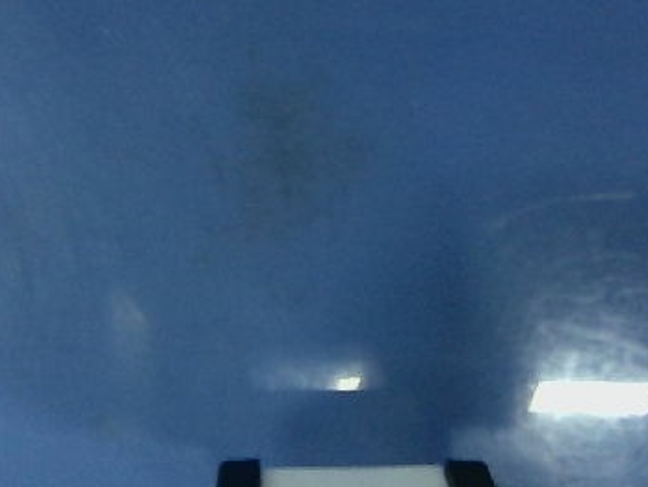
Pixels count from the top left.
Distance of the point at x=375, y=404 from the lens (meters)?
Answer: about 0.167 meters
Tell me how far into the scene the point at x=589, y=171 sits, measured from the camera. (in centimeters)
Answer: about 15.8 centimeters
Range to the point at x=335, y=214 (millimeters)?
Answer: about 159 millimeters
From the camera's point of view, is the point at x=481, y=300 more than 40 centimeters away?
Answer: no
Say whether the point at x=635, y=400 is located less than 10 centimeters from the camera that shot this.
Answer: no
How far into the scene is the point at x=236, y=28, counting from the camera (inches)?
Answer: about 6.0 inches
